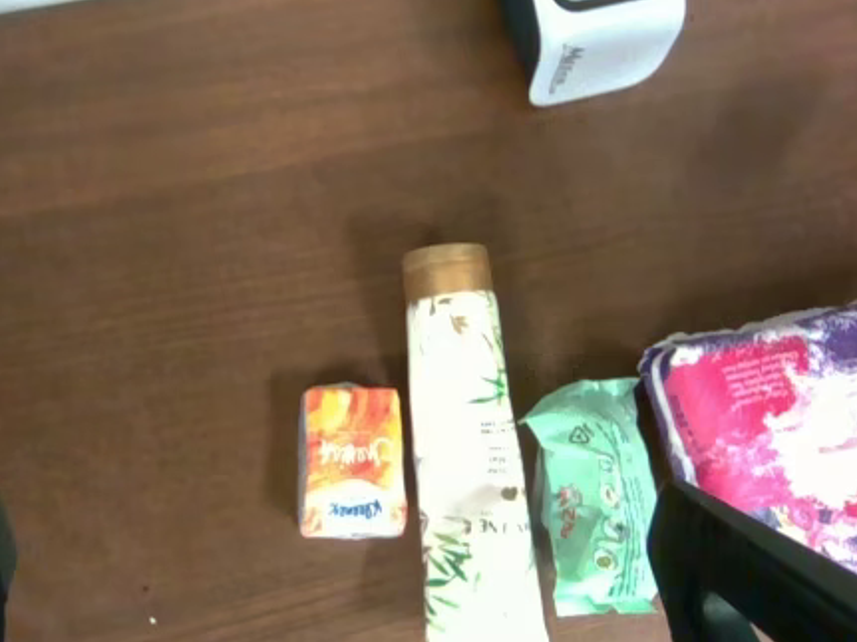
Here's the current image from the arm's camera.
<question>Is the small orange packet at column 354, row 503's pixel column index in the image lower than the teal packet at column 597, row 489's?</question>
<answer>yes</answer>
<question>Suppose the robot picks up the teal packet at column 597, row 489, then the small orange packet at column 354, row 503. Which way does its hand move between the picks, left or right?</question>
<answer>left</answer>
